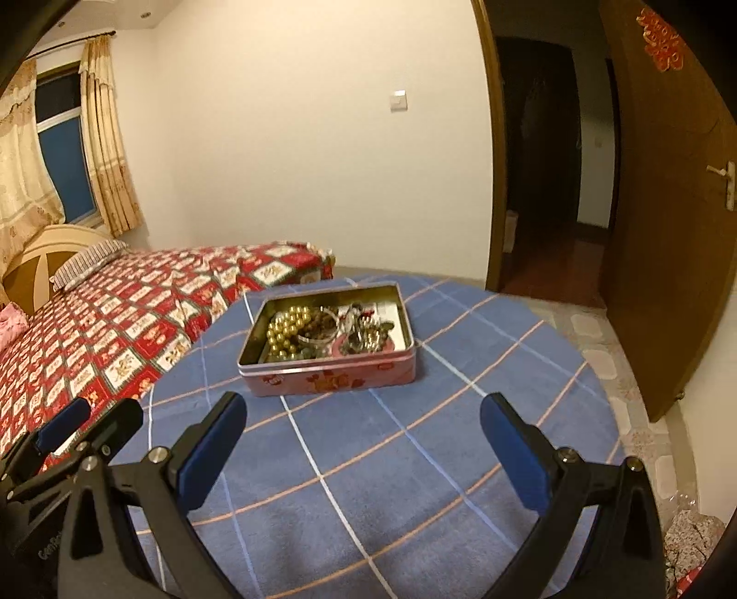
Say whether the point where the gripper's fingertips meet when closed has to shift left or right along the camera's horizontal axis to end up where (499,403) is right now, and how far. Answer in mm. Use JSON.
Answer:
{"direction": "right", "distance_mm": 52}

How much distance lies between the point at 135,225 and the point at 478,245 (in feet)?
7.905

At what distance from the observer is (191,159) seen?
64.99 inches

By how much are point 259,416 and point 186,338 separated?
0.808 feet

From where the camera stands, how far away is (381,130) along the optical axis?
3.892 ft

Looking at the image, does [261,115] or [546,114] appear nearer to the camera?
[261,115]

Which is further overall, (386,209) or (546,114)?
(546,114)

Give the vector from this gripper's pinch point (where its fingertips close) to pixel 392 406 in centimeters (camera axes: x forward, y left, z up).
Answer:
(15.3, -3.3, -5.9)

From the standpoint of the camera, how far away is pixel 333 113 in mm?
1206

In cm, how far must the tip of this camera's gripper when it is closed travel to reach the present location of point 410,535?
14.5

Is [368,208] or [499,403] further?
[368,208]

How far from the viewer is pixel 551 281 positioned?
1.576 meters

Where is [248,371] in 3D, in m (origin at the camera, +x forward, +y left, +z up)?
(0.293, 0.124, -0.063)

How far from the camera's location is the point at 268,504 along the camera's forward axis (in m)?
0.200

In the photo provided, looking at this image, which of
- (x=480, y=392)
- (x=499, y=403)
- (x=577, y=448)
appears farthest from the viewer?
(x=480, y=392)

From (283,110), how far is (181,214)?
1394mm

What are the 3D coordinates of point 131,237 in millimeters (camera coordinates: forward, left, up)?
(1677, 1857, 628)

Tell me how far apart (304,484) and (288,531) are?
1.94 inches

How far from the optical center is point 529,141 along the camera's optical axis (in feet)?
6.465

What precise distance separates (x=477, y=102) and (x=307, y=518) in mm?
1485

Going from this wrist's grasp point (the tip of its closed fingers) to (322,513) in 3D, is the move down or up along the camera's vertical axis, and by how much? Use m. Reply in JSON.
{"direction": "down", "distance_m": 0.129}

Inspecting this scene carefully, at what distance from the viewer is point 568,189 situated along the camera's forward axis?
6.820 ft

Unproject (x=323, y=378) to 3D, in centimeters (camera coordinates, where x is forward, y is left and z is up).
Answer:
(29.6, 3.9, -6.8)

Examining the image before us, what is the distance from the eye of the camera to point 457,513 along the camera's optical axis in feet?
0.576

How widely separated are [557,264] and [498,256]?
0.905 meters

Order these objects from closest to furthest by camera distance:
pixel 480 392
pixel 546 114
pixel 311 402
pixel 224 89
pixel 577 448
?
1. pixel 577 448
2. pixel 480 392
3. pixel 311 402
4. pixel 224 89
5. pixel 546 114

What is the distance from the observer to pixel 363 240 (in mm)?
1586
